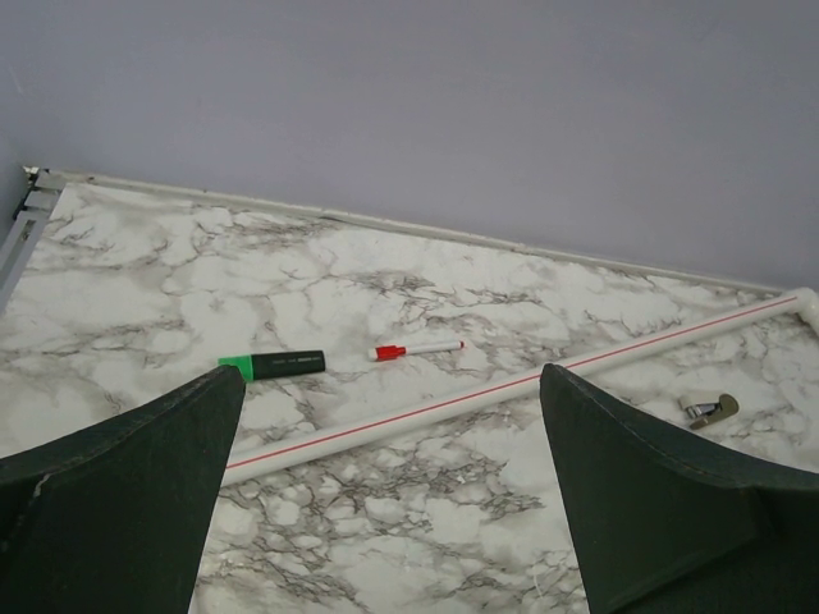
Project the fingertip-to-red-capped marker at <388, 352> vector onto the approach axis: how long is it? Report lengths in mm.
236

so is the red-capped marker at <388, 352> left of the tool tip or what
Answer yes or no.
yes

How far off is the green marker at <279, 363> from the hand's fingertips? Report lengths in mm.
381

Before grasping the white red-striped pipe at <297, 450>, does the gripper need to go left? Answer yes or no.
yes

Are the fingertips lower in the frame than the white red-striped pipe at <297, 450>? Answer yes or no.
no

